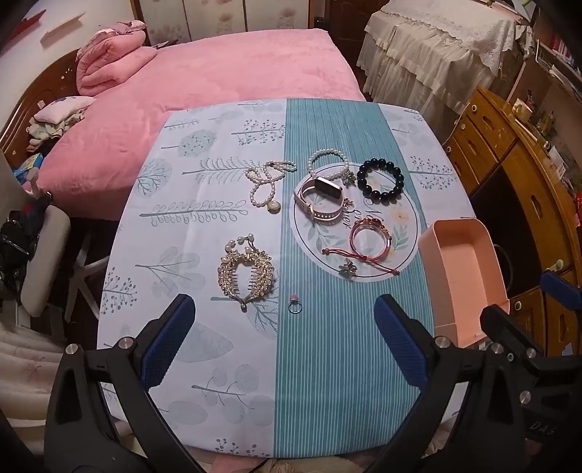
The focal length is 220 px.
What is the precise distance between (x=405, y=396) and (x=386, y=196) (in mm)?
292

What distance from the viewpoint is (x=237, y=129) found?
0.42m

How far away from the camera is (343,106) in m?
0.46

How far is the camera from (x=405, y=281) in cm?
27.0

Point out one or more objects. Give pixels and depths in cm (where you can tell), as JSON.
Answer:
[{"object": "pink bed", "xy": [218, 80], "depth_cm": 81.1}, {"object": "small ring", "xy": [294, 305]}, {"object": "pearl necklace", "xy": [267, 182]}, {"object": "empty pink tray", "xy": [462, 269], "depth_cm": 27.0}, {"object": "small metal flower charm", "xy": [347, 269], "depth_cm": 27.6}]

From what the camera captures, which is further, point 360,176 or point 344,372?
point 360,176

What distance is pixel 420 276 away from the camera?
0.27m

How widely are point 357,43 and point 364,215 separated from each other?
337.4 cm

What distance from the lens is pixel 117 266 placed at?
283mm

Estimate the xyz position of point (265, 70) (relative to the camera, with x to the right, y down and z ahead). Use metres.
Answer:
(-0.091, -0.722, 0.833)

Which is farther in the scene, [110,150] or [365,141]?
[110,150]

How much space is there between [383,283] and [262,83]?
0.85m

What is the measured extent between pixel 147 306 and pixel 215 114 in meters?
0.42

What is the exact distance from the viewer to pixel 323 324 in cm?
25.0

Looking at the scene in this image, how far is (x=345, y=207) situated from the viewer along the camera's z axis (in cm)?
32.5

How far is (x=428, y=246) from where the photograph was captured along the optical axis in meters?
0.27

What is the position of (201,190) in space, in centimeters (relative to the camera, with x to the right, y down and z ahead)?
(-13.8, -6.4, 34.7)

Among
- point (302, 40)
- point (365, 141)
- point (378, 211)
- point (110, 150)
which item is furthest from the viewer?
point (302, 40)
